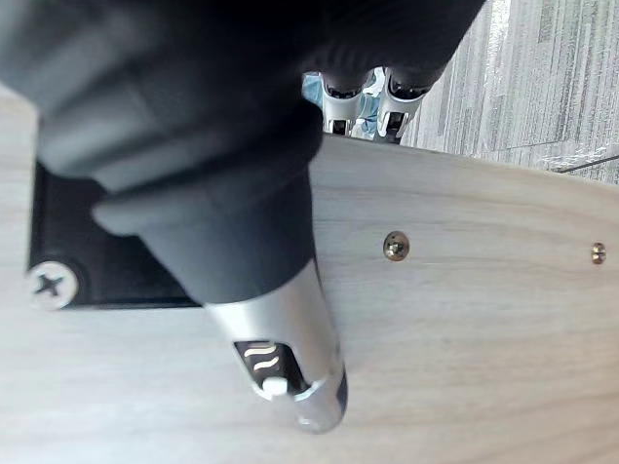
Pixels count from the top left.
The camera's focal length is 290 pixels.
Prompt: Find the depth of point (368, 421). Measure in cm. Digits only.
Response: 10.3

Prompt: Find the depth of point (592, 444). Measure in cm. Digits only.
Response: 13.5

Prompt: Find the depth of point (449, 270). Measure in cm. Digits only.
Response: 11.5

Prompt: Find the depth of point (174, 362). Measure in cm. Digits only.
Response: 8.6

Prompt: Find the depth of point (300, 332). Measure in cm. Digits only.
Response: 8.2

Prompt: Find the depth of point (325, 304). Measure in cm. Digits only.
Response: 9.5

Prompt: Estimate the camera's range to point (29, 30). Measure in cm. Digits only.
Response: 3.6

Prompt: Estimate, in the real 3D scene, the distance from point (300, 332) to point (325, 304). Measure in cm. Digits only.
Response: 1.6

